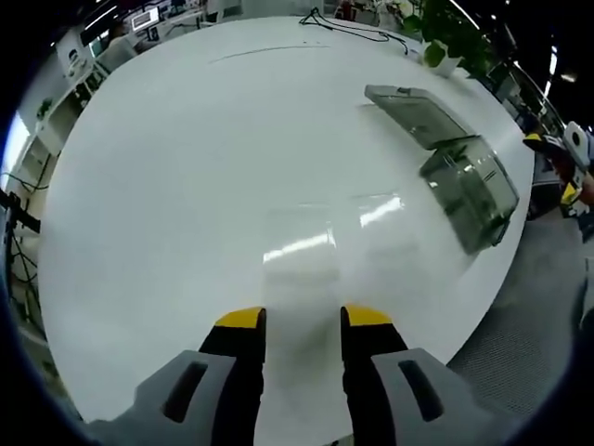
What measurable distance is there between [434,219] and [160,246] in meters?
0.257

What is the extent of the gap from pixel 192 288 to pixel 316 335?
0.097 m

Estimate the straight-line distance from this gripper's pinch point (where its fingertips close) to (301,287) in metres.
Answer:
0.022

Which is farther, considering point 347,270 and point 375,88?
point 375,88

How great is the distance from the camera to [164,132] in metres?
0.178

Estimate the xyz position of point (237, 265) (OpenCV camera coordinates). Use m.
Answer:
(-0.046, 0.031, 0.134)

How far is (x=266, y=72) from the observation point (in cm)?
24.1

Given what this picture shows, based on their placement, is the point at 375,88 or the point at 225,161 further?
the point at 375,88

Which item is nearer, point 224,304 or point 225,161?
point 224,304

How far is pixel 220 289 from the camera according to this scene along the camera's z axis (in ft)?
0.414

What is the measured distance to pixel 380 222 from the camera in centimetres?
15.8

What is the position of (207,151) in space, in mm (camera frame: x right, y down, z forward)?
(-93, -70, 170)

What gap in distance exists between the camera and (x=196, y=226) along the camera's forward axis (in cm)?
14.2

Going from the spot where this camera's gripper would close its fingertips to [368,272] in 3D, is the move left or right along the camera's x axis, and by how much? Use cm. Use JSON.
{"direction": "right", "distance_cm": 4.9}

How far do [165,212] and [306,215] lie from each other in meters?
0.124

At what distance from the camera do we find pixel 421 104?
0.711 ft

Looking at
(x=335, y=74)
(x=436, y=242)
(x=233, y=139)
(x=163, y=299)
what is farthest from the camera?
(x=335, y=74)

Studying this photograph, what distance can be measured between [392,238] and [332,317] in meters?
0.082

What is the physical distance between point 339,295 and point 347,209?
70 millimetres

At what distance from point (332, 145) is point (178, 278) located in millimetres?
185

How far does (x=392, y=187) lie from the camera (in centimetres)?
17.4

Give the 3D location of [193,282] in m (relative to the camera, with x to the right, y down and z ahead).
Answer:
(-0.080, 0.045, 0.125)

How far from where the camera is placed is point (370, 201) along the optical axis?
16.5 centimetres

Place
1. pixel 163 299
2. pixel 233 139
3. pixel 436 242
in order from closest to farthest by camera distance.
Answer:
pixel 163 299 < pixel 436 242 < pixel 233 139

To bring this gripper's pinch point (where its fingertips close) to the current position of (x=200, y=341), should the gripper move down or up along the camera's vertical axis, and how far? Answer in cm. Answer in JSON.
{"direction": "down", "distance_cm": 2.8}

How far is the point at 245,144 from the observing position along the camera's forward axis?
17.6 centimetres

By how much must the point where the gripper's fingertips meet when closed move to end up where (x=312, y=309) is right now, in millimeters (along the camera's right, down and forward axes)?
(5, 3, 12)
